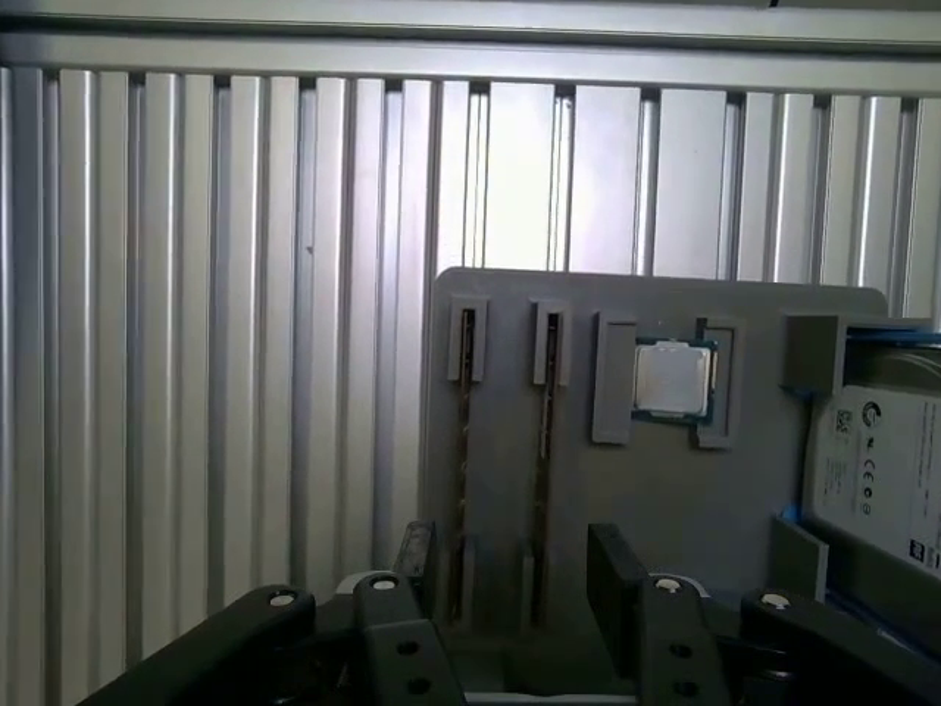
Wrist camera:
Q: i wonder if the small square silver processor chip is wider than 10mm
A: yes
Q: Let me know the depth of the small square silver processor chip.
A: 255mm
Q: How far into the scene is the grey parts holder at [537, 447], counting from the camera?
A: 267mm
